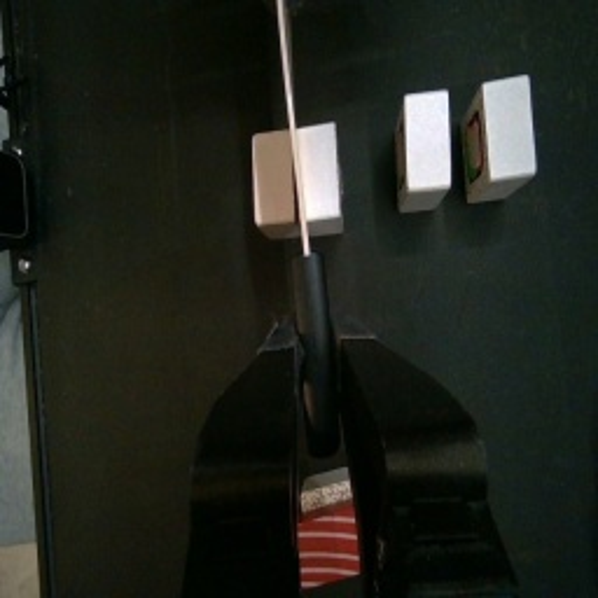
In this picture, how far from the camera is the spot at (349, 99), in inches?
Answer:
9.3 in
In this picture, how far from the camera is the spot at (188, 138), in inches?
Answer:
9.9 in
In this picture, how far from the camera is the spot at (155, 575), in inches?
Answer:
9.3 in
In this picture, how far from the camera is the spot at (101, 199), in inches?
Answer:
10.1 in
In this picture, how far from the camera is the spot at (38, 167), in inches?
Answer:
10.5 in
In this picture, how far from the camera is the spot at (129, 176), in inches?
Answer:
10.0 in
